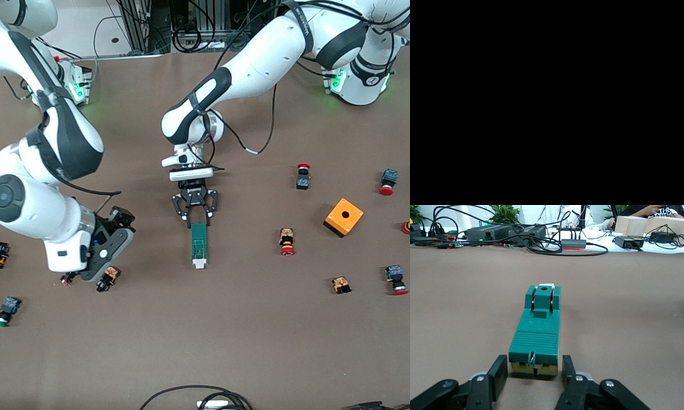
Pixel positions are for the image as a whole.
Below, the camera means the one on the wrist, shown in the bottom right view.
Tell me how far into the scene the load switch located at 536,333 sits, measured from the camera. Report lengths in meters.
0.162 meters.

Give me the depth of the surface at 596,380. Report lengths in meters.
0.150 meters.

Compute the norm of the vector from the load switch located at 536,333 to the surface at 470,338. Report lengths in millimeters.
90 millimeters.

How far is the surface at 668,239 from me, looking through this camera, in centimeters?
70.8 centimeters.

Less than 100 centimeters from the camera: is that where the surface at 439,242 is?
Yes.

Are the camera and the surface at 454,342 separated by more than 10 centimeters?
Yes.

